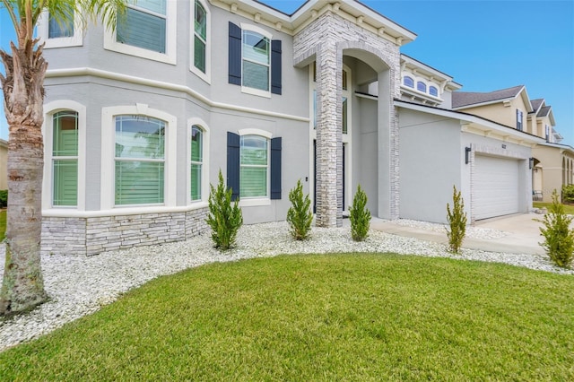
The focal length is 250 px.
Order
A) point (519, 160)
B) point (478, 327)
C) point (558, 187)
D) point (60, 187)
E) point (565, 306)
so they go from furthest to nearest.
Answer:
point (558, 187) > point (519, 160) > point (60, 187) > point (565, 306) > point (478, 327)

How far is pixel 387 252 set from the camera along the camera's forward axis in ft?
20.0

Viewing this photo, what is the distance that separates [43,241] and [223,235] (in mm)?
4067

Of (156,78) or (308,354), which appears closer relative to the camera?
(308,354)

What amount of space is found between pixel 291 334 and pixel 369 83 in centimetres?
1190

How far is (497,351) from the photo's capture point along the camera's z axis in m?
2.50

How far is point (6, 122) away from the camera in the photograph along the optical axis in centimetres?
324

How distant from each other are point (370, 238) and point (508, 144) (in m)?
9.28

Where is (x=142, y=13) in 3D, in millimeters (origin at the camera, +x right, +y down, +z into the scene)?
(-3695, -4541, 6477)

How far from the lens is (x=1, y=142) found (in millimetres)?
15453

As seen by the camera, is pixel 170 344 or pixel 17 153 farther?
pixel 17 153

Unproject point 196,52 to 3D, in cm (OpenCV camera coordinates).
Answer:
(-272, -418, 766)

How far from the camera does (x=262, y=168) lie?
969 cm

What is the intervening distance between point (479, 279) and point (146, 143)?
776 centimetres

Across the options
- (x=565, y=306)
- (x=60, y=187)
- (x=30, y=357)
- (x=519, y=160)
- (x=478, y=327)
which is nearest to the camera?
(x=30, y=357)

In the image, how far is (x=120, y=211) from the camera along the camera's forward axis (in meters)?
6.10

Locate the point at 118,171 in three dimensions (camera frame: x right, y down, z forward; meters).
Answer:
(-4.13, -0.47, 6.24)

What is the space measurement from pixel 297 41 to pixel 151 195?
26.4ft

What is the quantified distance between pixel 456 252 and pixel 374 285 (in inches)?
126

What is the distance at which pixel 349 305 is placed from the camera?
11.2 ft

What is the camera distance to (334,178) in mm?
8891

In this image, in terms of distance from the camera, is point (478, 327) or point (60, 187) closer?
point (478, 327)

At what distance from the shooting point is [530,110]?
20.2 m
